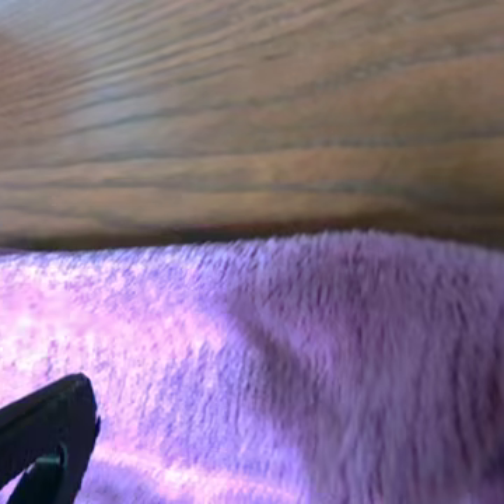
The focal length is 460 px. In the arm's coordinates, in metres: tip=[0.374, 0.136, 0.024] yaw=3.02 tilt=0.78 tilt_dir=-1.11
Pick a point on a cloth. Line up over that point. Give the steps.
Cloth: at (321, 366)
Spot straight below the gripper: (347, 407)
Error right in the picture ≈ -0.006 m
Error up in the picture ≈ 0.010 m
Picture right, in the arm's axes = (cos(yaw), sin(yaw)) = (cos(3.02), sin(3.02)) = (-0.993, 0.121)
Picture up, in the arm's axes = (-sin(yaw), cos(yaw)) = (-0.121, -0.993)
Move = error right · picture right + error up · picture up = -0.006 · (-0.993, 0.121) + 0.010 · (-0.121, -0.993) = (0.005, -0.011) m
Goal = tip + move = (0.374, 0.136) + (0.005, -0.011) = (0.379, 0.125) m
Distance to move = √(0.005² + (-0.011)²) = 0.012 m
Lined up before the move (within 0.02 m)? 0.012 < 0.02, so yes
